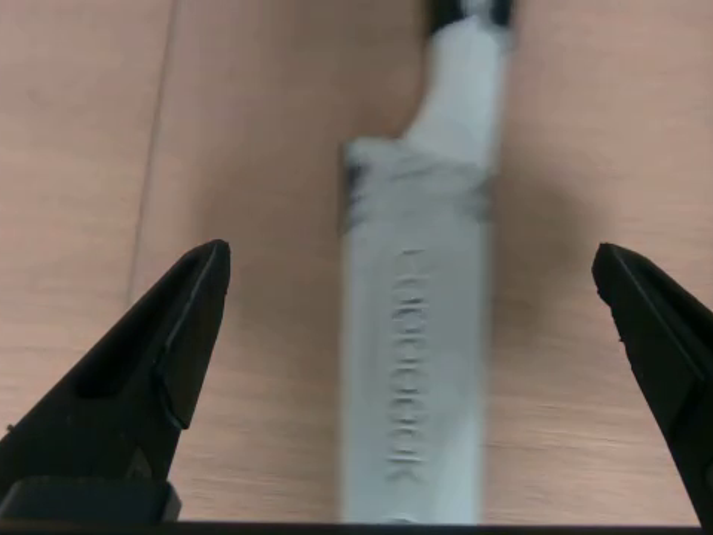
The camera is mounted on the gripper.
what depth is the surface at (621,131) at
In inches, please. Looks like 7 inches.
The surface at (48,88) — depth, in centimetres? About 19 centimetres.
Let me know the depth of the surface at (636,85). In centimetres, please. 18 centimetres.
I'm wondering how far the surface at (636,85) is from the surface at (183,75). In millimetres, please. approx 172 millimetres
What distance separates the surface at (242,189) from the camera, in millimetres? Maybe 179 millimetres.
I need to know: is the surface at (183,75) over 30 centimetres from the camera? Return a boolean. false
